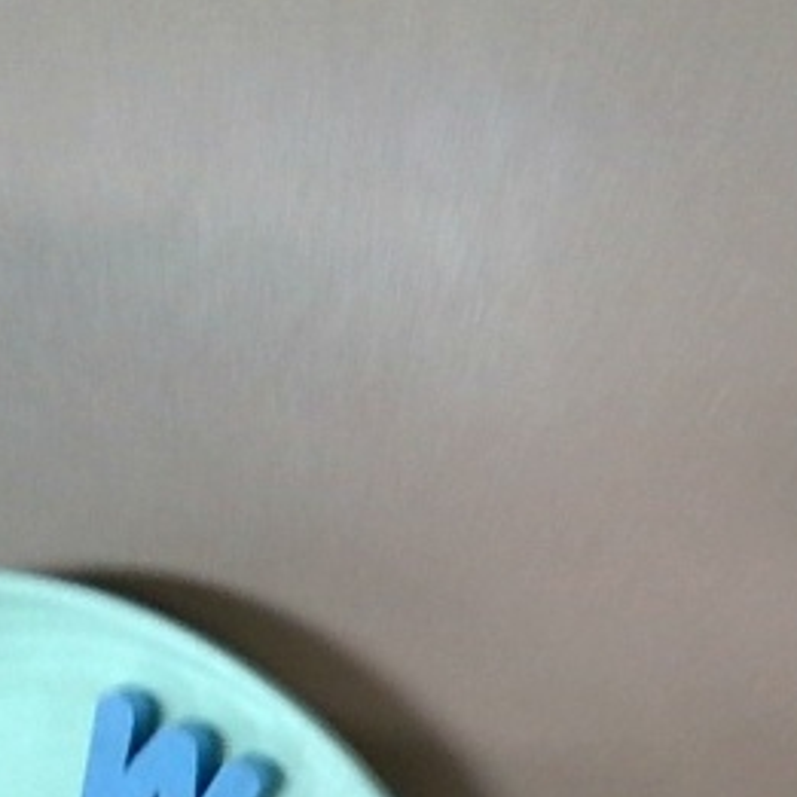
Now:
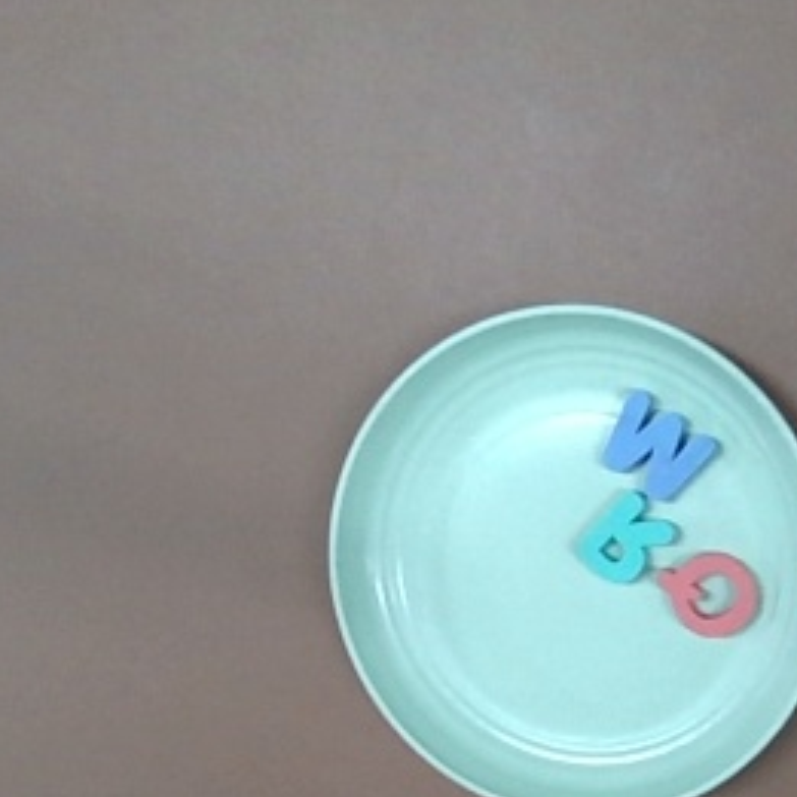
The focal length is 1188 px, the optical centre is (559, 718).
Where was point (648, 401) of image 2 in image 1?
[139, 708]
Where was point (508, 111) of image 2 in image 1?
out of view
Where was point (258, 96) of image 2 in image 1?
out of view
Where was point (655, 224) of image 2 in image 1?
[96, 394]
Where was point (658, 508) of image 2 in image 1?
out of view
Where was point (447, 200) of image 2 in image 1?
out of view
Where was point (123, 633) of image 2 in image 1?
out of view
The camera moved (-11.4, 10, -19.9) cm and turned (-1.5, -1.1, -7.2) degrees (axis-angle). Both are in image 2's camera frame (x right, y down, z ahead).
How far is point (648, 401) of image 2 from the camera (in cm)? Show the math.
Same point in image 1: (139, 708)
Lens distortion: small
With the camera's turn undone = (139, 708) rotated by (1.5, 1.1, 7.2) degrees = (170, 626)
Parallax in x = 170 - 648 = -478 px
Pixels from centre = 170 - 559 = -389 px
Depth = (focal length * move right - pixels from centre * move ahead) / parallax = (1188 * (-11.4) - (-389) * (-19.9)) / (-478) = (-13543.2 - 7741.1) / (-478) = -21284.3 / (-478) = 44.5 cm
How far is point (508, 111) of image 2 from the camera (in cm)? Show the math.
Same point in image 1: out of view, so can't triangulate
Depth by eye: about 43.7 cm
